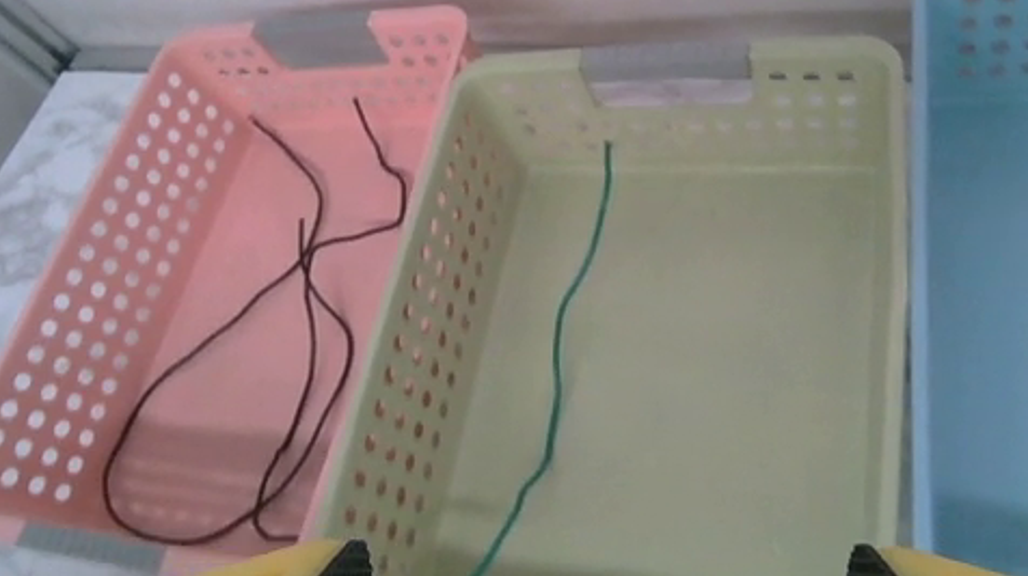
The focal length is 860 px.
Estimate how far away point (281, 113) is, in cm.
54.8
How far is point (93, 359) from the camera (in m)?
0.464
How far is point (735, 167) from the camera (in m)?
0.442
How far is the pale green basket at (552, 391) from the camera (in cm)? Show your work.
True size: about 21.0 cm
Endpoints: (365, 383), (900, 408)
Size in the image = sqrt((900 - 365)^2 + (408 - 383)^2) = 536 px
Depth = focal length * true size / size in the image = 860 * 21.0 / 536 = 33.7 cm
